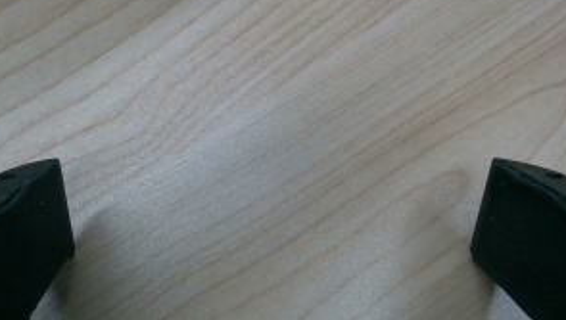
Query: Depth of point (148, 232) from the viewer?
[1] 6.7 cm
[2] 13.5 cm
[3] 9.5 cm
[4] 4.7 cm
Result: [3]
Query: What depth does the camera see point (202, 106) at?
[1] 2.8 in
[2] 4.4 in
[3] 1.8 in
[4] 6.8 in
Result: [2]
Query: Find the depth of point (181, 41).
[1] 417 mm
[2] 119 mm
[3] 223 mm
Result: [2]
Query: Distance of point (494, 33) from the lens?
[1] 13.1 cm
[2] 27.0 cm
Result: [1]
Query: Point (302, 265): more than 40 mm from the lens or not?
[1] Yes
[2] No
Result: [1]
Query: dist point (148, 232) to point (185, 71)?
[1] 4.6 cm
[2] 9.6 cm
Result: [1]
